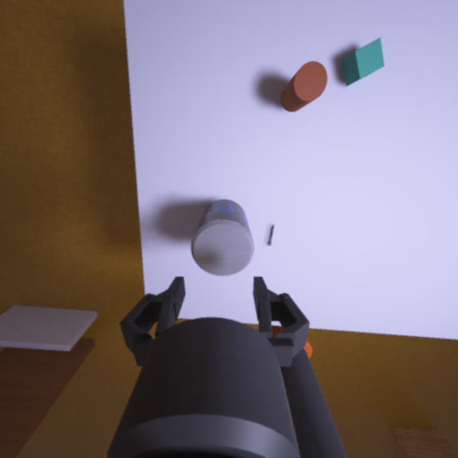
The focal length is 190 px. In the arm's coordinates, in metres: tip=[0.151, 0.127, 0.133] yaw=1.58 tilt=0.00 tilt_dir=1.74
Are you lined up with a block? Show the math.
Block: pixel (363, 62)
Where the gripper would land: (221, 256)
Error right in the picture ≈ 0.166 m
Error up in the picture ≈ 0.207 m
Picture right, in the arm's axes = (cos(yaw), sin(yaw)) = (cos(1.58), sin(1.58)) = (-0.009, 1.000)
Picture up, in the arm's axes = (-sin(yaw), cos(yaw)) = (-1.000, -0.009)
Move = error right · picture right + error up · picture up = 0.166 · (-0.009, 1.000) + 0.207 · (-1.000, -0.009) = (-0.208, 0.164) m
New position = tip + move = (0.151, 0.127) + (-0.208, 0.164) = (-0.057, 0.291) m
Length of the move = √((-0.208)² + 0.164²) = 0.265 m
Lined up (within 0.02 m)? 0.265 ≥ 0.02, so no
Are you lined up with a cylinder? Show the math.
Cylinder: pixel (304, 87)
Where the gripper would land: (221, 256)
Error right in the picture ≈ 0.092 m
Error up in the picture ≈ 0.177 m
Picture right, in the arm's axes = (cos(yaw), sin(yaw)) = (cos(1.58), sin(1.58)) = (-0.009, 1.000)
Picture up, in the arm's axes = (-sin(yaw), cos(yaw)) = (-1.000, -0.009)
Move = error right · picture right + error up · picture up = 0.092 · (-0.009, 1.000) + 0.177 · (-1.000, -0.009) = (-0.178, 0.090) m
New position = tip + move = (0.151, 0.127) + (-0.178, 0.090) = (-0.027, 0.217) m
Length of the move = √((-0.178)² + 0.090²) = 0.199 m
Lined up (within 0.02 m)? 0.199 ≥ 0.02, so no
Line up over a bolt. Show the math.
Bolt: pixel (271, 235)
Where the gripper would land: (221, 256)
Error right in the picture ≈ 0.081 m
Error up in the picture ≈ -0.020 m (measured parallel to the ground, though from here the point appears above the landing spot)
Picture right, in the arm's axes = (cos(yaw), sin(yaw)) = (cos(1.58), sin(1.58)) = (-0.009, 1.000)
Picture up, in the arm's axes = (-sin(yaw), cos(yaw)) = (-1.000, -0.009)
Move = error right · picture right + error up · picture up = 0.081 · (-0.009, 1.000) + (-0.020) · (-1.000, -0.009) = (0.019, 0.081) m
New position = tip + move = (0.151, 0.127) + (0.019, 0.081) = (0.170, 0.208) m
Length of the move = √(0.019² + 0.081²) = 0.083 m
Lined up already (within 0.02 m)? 0.083 ≥ 0.02, so no
